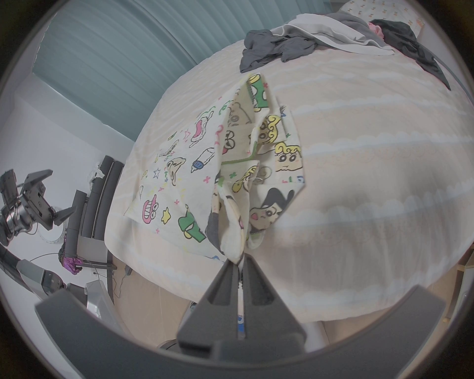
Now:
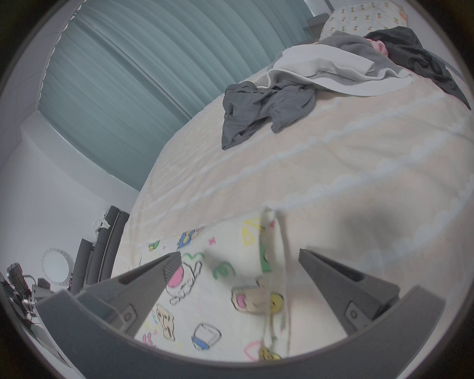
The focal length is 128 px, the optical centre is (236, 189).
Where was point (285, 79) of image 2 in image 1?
[295, 32]
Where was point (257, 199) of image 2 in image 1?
[270, 86]
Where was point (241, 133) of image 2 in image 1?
[257, 61]
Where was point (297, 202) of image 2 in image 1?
[295, 84]
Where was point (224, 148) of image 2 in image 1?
[241, 71]
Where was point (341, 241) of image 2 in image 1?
[321, 94]
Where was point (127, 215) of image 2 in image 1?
[122, 164]
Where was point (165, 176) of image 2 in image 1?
[176, 103]
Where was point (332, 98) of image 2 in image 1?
[326, 49]
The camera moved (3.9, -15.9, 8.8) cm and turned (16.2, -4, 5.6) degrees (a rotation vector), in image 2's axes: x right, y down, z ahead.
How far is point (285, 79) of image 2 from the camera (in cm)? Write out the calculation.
Same point in image 1: (295, 32)
Lens distortion: too large to triangulate
Estimated depth ≈ 20.1 cm
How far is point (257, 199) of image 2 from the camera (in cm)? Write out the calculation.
Same point in image 1: (270, 86)
Lens distortion: too large to triangulate
Estimated depth ≈ 16.5 cm
